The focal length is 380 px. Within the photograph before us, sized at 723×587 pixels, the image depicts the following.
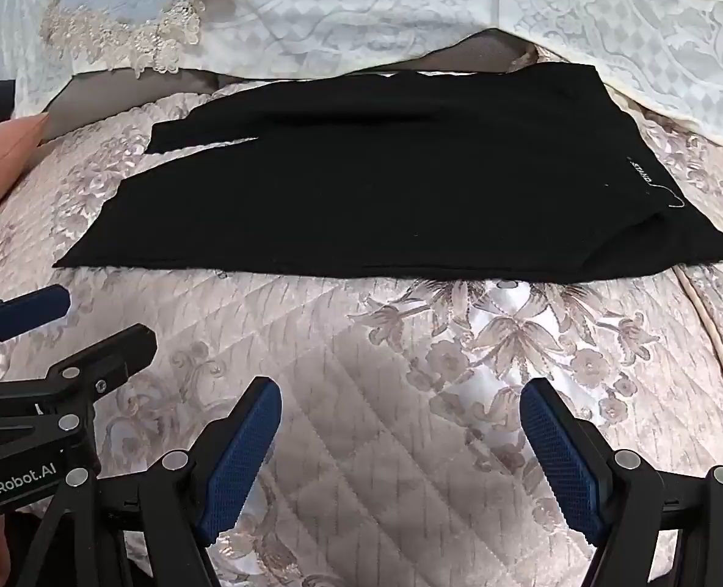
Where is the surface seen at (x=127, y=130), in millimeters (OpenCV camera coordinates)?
(-402, -267, 501)

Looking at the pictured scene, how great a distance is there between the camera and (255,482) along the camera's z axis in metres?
0.161

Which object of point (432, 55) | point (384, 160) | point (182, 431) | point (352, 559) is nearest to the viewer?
point (352, 559)

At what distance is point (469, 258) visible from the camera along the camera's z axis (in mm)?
217

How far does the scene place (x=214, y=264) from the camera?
0.821 feet

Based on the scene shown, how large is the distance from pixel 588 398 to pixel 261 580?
184mm

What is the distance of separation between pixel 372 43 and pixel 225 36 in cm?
25.0

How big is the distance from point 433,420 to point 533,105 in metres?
0.333

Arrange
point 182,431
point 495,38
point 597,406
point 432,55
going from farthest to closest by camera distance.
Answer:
point 432,55, point 495,38, point 182,431, point 597,406

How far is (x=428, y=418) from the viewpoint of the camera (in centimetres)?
17.0

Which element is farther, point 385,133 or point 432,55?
point 432,55

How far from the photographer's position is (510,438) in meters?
0.157

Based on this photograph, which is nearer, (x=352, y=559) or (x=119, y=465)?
(x=352, y=559)

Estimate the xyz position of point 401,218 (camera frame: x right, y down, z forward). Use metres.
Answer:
(0.026, -0.051, 0.248)

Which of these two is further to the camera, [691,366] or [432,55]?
[432,55]

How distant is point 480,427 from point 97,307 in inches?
11.17

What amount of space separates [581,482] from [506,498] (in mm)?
91

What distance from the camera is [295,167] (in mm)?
308

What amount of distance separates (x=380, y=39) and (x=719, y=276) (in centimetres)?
49.4

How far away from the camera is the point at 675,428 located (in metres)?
0.139

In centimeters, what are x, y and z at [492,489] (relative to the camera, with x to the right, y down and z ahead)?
(5.6, 8.9, 14.4)

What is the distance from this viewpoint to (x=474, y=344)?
0.624ft

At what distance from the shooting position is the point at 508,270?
20.9cm
